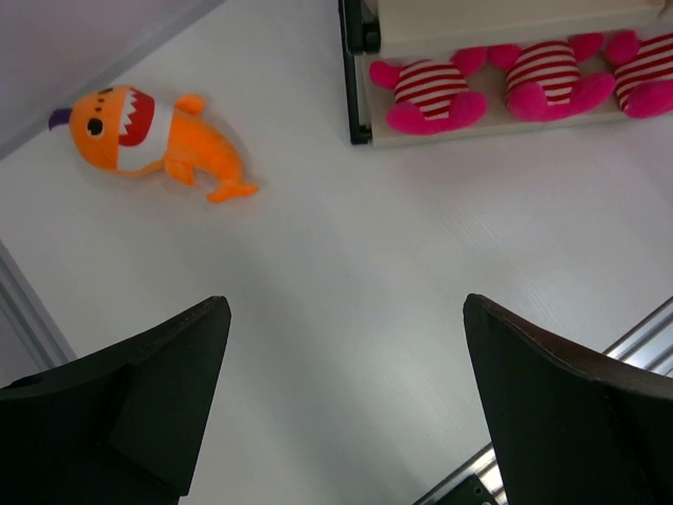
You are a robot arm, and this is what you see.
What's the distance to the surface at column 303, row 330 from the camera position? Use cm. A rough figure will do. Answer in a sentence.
In this image, the depth of the surface at column 303, row 330 is roughly 53 centimetres.
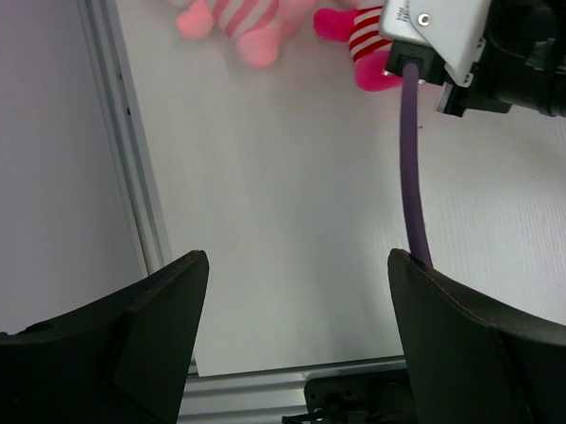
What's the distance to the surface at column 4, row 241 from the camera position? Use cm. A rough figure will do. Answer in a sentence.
In this image, the depth of the surface at column 4, row 241 is roughly 34 centimetres.
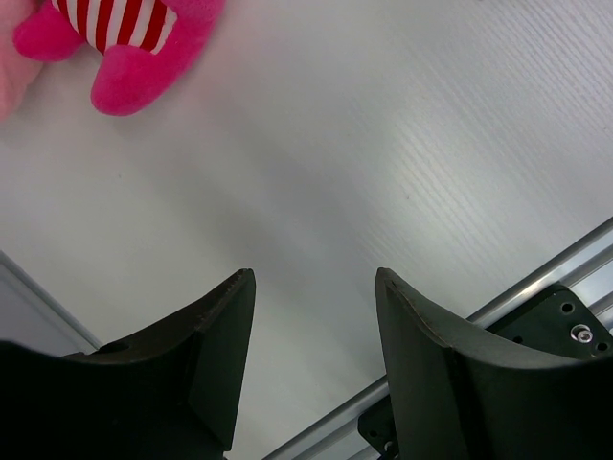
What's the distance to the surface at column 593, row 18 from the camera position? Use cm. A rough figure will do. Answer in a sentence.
In this image, the depth of the surface at column 593, row 18 is roughly 22 centimetres.
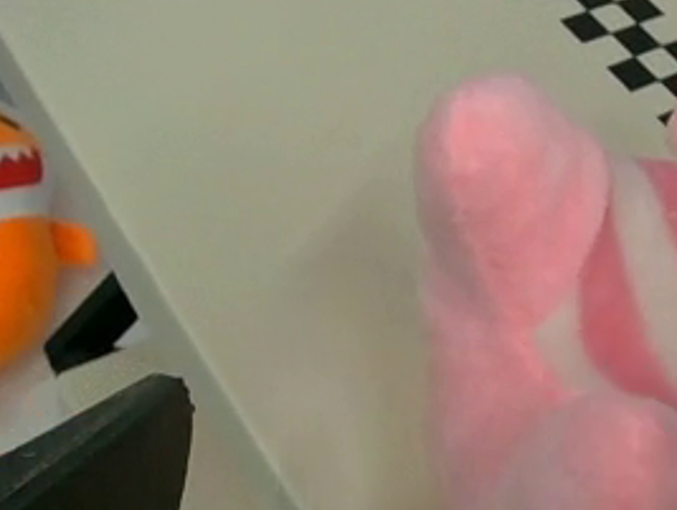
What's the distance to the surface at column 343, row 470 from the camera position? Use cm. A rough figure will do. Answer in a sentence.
In this image, the depth of the surface at column 343, row 470 is roughly 20 centimetres.
